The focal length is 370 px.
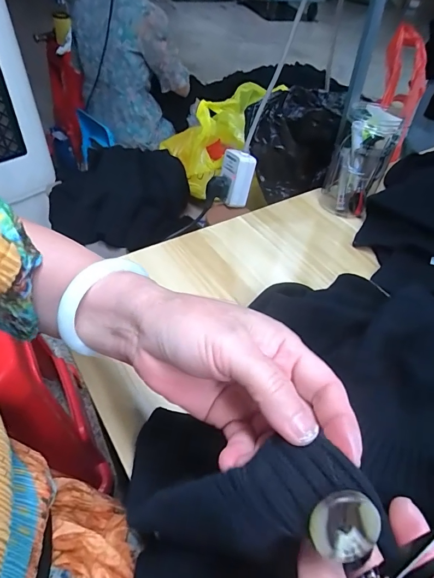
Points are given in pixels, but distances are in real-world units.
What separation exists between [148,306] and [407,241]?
0.445 m

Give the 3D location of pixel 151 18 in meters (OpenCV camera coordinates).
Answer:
(-0.219, -0.905, 1.233)

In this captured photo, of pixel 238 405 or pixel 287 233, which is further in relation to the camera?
pixel 287 233

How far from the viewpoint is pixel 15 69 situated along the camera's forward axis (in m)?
1.001

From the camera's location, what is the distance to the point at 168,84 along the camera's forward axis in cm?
138.9

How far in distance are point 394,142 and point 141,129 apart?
3.839ft

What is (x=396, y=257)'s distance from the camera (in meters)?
0.510

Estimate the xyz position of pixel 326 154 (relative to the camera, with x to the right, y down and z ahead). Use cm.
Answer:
(18.7, -23.0, 62.8)

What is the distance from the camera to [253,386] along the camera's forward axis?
6.37 inches

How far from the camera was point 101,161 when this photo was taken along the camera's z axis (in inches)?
34.11

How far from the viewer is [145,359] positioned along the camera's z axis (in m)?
0.195

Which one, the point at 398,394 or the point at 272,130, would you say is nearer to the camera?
the point at 398,394

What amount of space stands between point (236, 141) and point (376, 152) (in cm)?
25.6

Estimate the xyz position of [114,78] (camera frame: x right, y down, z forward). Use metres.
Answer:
(-0.378, -0.775, 1.357)

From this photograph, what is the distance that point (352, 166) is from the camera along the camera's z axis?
0.547 m

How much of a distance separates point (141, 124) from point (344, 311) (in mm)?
1347

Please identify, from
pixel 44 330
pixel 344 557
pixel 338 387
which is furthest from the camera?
pixel 44 330

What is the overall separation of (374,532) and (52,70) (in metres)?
2.253

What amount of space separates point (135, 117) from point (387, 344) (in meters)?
1.399

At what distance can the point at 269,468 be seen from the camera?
15.2 cm

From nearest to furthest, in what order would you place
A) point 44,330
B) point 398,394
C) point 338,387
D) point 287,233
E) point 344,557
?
1. point 344,557
2. point 338,387
3. point 44,330
4. point 398,394
5. point 287,233

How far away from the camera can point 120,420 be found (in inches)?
13.68

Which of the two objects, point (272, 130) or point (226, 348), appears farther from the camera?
point (272, 130)
